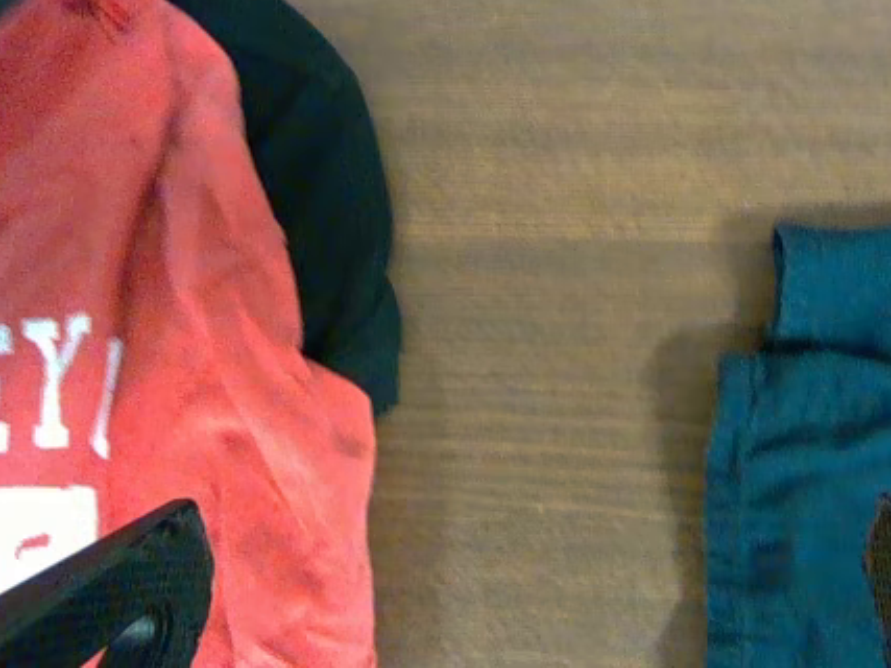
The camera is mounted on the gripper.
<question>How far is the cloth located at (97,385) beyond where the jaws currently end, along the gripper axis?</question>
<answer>4.4 inches</answer>
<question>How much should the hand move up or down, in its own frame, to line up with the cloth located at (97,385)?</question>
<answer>Down 2.0 inches</answer>
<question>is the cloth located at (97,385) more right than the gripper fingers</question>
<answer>No</answer>
